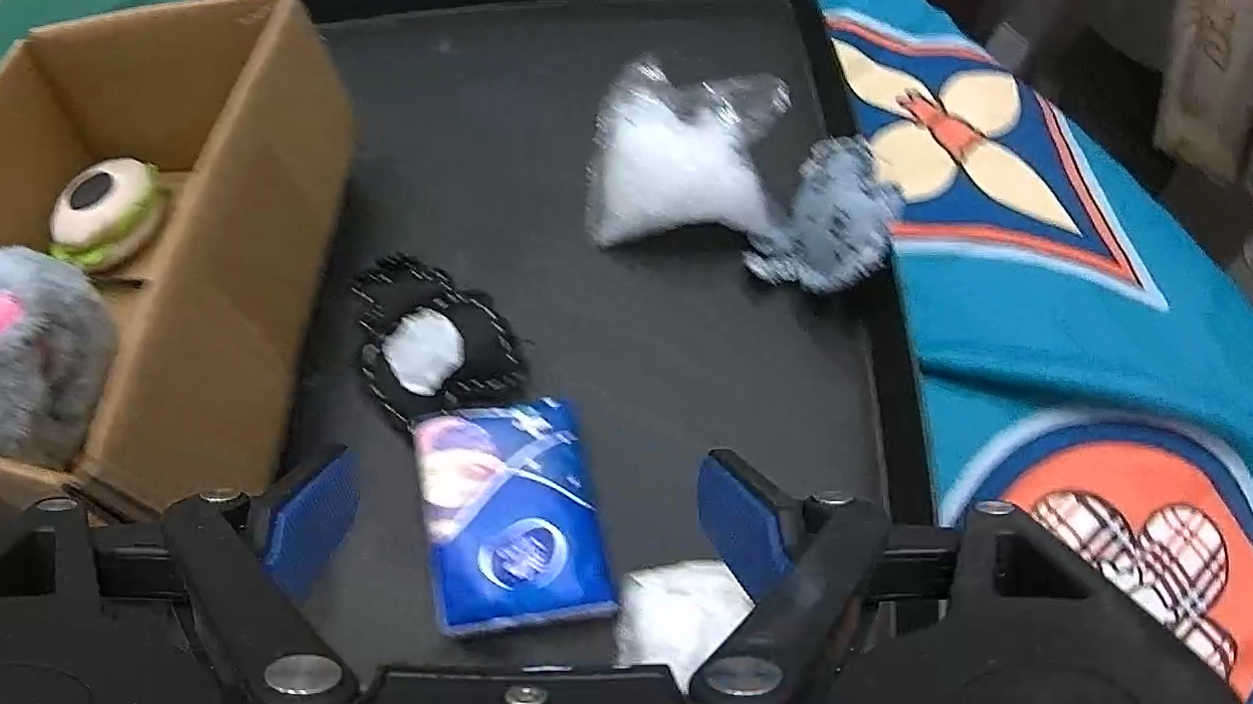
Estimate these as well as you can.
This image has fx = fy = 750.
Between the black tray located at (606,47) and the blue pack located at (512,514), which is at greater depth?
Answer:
the black tray
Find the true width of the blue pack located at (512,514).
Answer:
0.053 m
